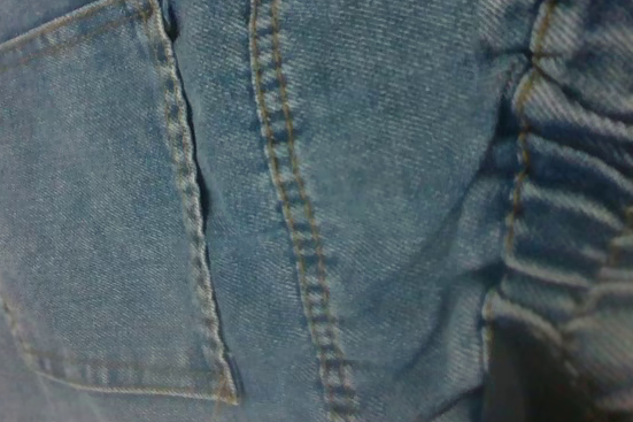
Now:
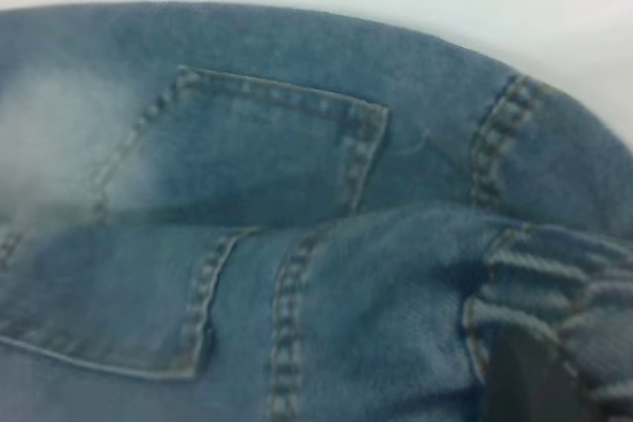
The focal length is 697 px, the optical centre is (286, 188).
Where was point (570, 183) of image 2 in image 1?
out of view
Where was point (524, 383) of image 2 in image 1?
on the gripper
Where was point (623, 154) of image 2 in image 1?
out of view
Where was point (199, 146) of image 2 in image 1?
out of view
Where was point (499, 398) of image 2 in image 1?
on the gripper
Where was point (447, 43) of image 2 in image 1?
out of view
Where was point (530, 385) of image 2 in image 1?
on the gripper
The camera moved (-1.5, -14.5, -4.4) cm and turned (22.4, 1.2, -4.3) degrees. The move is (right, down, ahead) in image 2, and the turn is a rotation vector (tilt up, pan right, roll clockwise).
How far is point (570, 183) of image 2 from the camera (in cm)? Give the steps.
Match in image 1: out of view, so can't triangulate
Estimated depth ~ 20.1 cm
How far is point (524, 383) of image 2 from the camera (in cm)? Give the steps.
Match in image 1: it moves with the camera, so can't triangulate
Estimated depth ~ 10.2 cm
